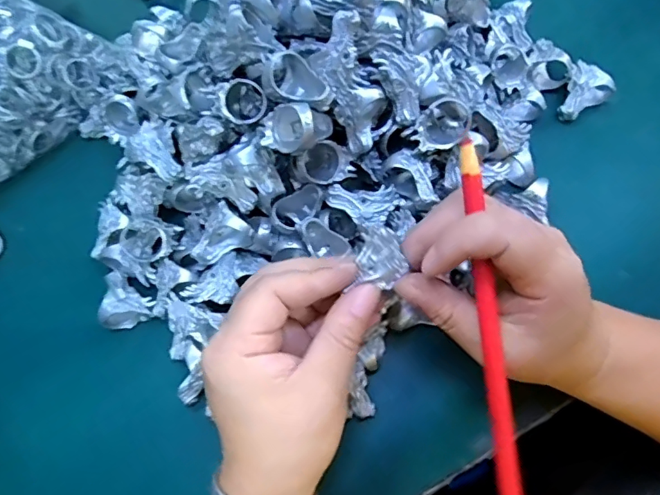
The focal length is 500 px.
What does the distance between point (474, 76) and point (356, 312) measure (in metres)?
0.177

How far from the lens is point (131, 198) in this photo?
0.313m

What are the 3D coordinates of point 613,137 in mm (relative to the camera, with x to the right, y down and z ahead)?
(194, -75, 338)

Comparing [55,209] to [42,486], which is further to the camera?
[55,209]

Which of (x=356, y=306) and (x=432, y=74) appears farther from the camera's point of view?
(x=432, y=74)

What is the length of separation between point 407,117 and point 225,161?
106mm

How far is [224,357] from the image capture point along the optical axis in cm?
21.7

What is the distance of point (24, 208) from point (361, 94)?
247 mm

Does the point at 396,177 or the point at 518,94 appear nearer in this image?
the point at 396,177

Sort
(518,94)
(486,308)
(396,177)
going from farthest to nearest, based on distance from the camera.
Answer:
(518,94) > (396,177) > (486,308)

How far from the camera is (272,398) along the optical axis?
21.4cm

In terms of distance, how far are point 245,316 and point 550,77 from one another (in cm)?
28.1

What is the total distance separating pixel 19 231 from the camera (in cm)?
34.8

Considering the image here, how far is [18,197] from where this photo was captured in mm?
356

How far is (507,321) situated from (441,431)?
0.329 feet

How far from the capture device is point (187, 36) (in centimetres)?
32.7

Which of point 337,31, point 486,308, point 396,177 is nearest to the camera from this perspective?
point 486,308

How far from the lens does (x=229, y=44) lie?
0.276m

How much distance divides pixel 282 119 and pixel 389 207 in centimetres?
7.6

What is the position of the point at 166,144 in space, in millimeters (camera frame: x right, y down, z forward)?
(-98, -62, 309)

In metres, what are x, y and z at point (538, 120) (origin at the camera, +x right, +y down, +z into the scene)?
(0.143, -0.087, 0.343)

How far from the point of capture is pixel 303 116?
25.7 centimetres

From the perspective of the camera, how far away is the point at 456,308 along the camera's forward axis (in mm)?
228
